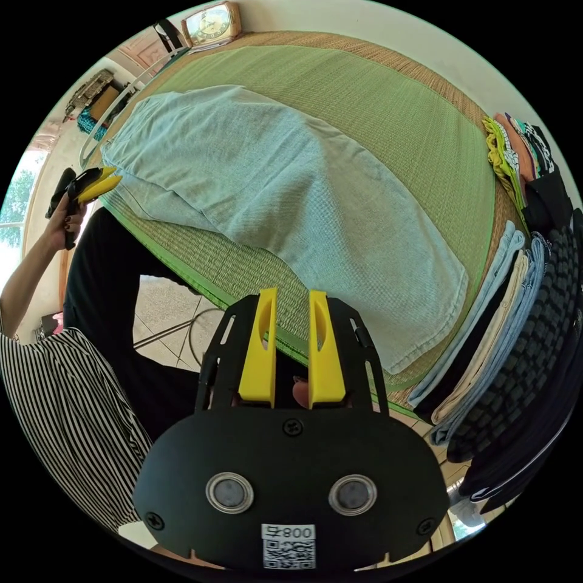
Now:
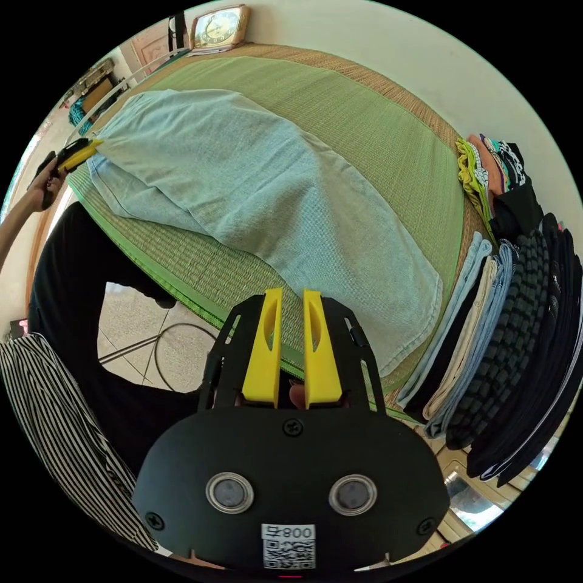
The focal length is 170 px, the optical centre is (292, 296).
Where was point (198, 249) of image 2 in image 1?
[216, 246]
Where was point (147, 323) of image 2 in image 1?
[181, 309]
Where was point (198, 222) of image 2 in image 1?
[211, 222]
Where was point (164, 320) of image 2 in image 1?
[197, 305]
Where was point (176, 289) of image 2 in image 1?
[198, 283]
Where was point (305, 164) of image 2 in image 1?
[309, 154]
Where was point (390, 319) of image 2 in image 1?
[402, 317]
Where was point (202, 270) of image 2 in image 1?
[219, 266]
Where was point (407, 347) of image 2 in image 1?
[421, 347]
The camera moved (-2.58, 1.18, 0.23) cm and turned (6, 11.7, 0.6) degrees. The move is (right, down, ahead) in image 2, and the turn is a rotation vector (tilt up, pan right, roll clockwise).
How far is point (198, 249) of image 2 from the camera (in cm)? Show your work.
In image 1: (216, 246)
Lens distortion: too large to triangulate
Estimated depth: about 16.8 cm
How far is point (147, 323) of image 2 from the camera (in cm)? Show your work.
In image 1: (181, 309)
Lens distortion: too large to triangulate
Estimated depth: about 70.1 cm
